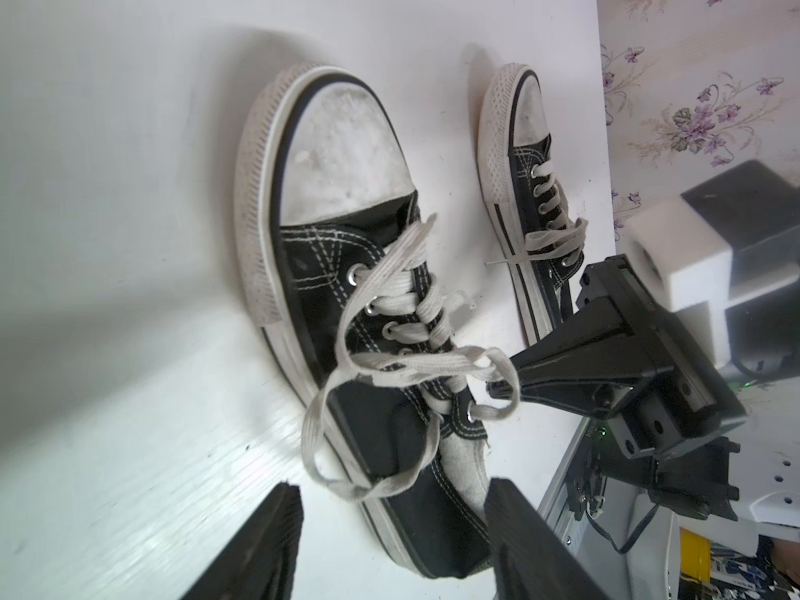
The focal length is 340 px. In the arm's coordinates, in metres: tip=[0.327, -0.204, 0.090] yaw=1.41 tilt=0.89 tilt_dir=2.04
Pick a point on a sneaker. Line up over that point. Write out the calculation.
Sneaker: at (350, 307)
Spot straight below the gripper: (268, 424)
Offset right in the image ≈ 0.015 m
Offset up in the image ≈ 0.048 m
Image right, in the arm's axes = (cos(yaw), sin(yaw)) = (cos(1.41), sin(1.41)) = (0.160, 0.987)
Image up, in the arm's axes = (-sin(yaw), cos(yaw)) = (-0.987, 0.160)
Move = offset right · image right + offset up · image up = 0.015 · (0.160, 0.987) + 0.048 · (-0.987, 0.160) = (-0.045, 0.022) m
Target = tip + move = (0.327, -0.204) + (-0.045, 0.022) = (0.282, -0.182) m
Length of the move = √((-0.045)² + 0.022²) = 0.050 m
Lined up before moving (within 0.02 m)? 0.050 ≥ 0.02, so no
